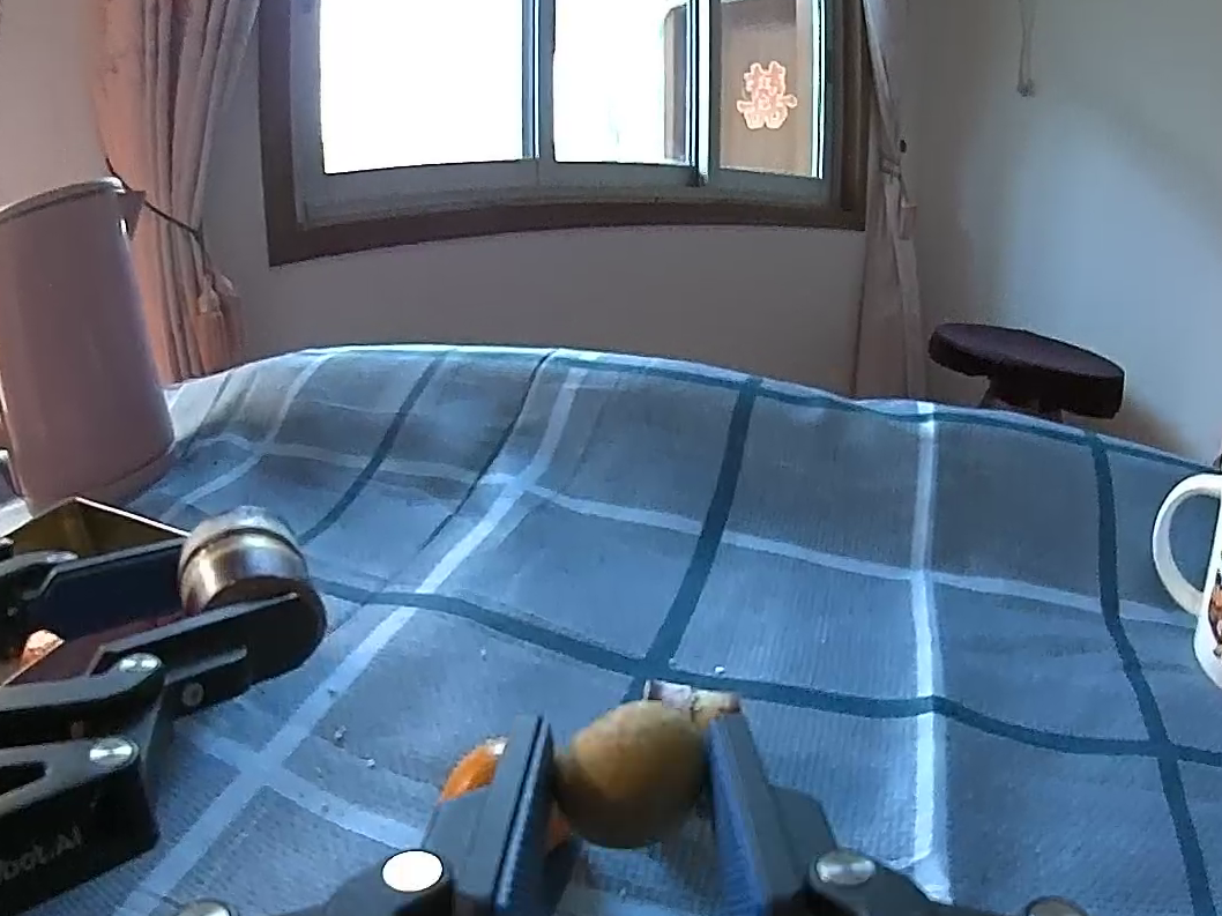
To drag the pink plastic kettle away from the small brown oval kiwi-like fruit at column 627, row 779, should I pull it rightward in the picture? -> no
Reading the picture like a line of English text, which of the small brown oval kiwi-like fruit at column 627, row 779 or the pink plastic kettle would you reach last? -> the small brown oval kiwi-like fruit
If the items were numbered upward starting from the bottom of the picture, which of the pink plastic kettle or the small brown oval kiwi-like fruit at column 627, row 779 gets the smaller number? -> the small brown oval kiwi-like fruit
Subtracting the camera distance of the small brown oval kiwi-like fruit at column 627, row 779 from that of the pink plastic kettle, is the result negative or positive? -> positive
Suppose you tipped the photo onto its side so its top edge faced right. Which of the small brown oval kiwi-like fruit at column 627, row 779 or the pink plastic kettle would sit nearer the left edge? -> the small brown oval kiwi-like fruit
